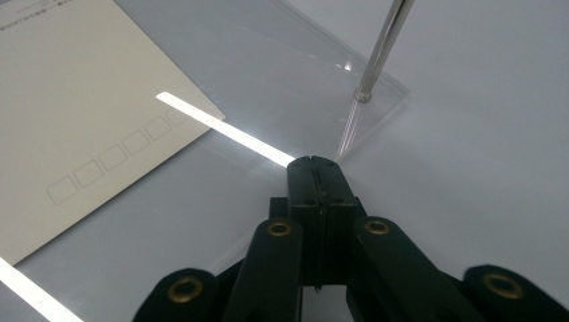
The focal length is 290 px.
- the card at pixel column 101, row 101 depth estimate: 15.0 cm
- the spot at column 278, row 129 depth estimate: 15.3 cm
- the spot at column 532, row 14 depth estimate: 19.6 cm
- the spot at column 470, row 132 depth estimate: 15.8 cm
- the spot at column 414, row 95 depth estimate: 16.6 cm
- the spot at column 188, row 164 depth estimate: 14.2 cm
